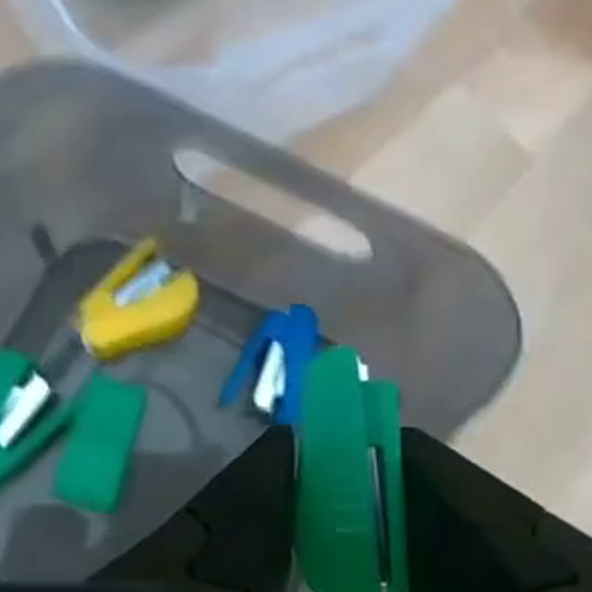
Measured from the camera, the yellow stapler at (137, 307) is 0.203 m away.
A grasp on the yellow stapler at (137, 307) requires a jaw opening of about 0.037 m.
